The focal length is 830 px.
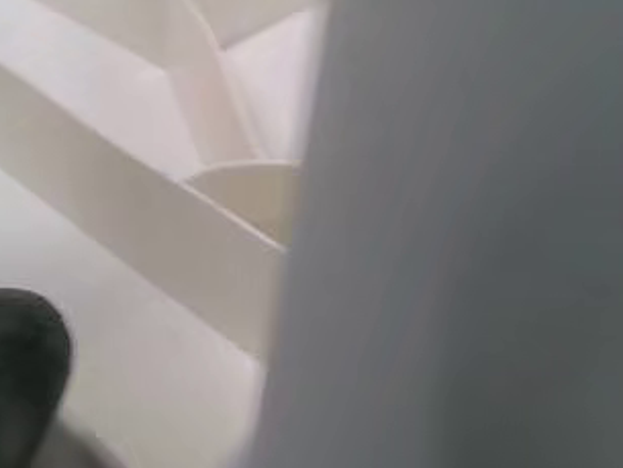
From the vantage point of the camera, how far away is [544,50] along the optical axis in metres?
0.044

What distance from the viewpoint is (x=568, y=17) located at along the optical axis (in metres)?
0.044

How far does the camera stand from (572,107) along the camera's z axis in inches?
1.77

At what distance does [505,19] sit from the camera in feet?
0.140

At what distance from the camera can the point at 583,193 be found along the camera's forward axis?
46 millimetres

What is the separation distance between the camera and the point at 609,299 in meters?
0.048

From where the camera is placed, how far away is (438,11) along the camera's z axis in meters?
0.044
